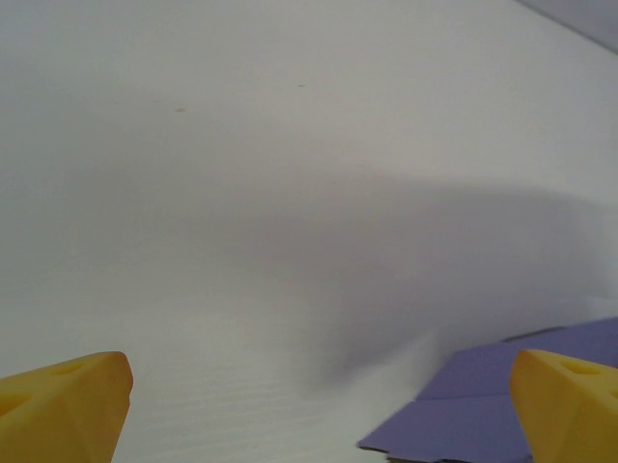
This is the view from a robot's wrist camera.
Prompt: Estimate how far from the lens the surface at (565, 95) is. Measure in cm.
Response: The surface at (565, 95) appears at a camera distance of 41.4 cm.

Prompt: For this image, determine the depth of the surface at (382, 264). Measure in cm.
Response: The distance between the lens and the surface at (382, 264) is 24.4 cm.

Prompt: Which one is less deep in the scene, the surface at (89, 40) or the surface at (78, 265)?
Response: Looking at the surface at (89, 40) and the surface at (78, 265), the camera sits closer to the surface at (78, 265).

Prompt: Figure out whether the surface at (242, 164) or the surface at (237, 411) is nearer the camera.
Response: Of the surface at (237, 411) and the surface at (242, 164), the one in front from the camera's view is the surface at (237, 411).

Prompt: How far off is the surface at (208, 177) from whoever took this picture? Measure in cm.
Response: The estimated depth of the surface at (208, 177) from the camera is 20.6 cm.

Prompt: Between the surface at (78, 265) and the surface at (242, 164), what's the distance? Measure in cm.
Response: Taking depth into account, the surface at (78, 265) and the surface at (242, 164) are 9.8 cm apart.

